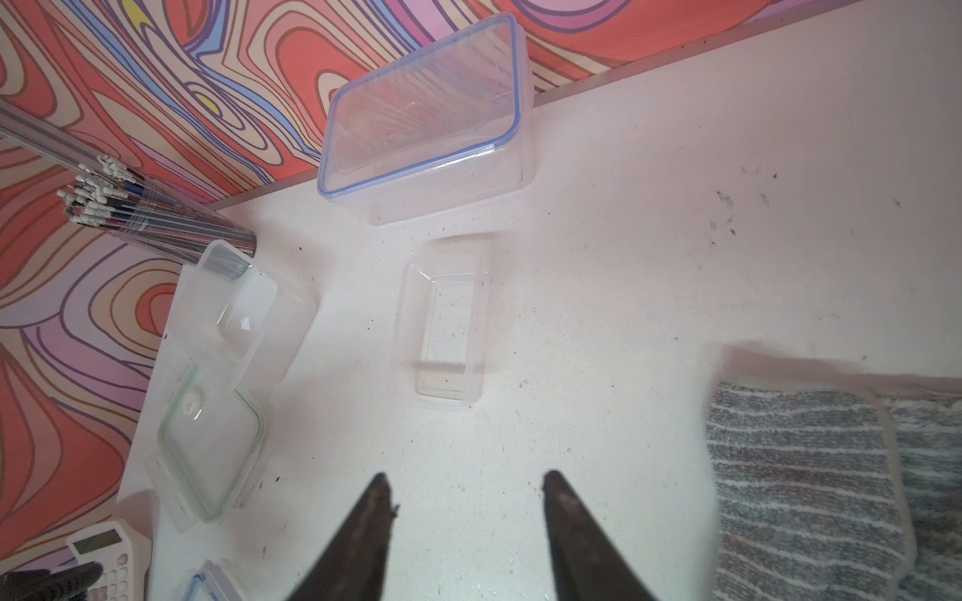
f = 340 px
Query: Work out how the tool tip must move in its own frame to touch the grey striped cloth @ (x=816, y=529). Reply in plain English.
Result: Getting the fingertips onto the grey striped cloth @ (x=816, y=529) requires moving 199 millimetres right, 106 millimetres down and 56 millimetres forward.
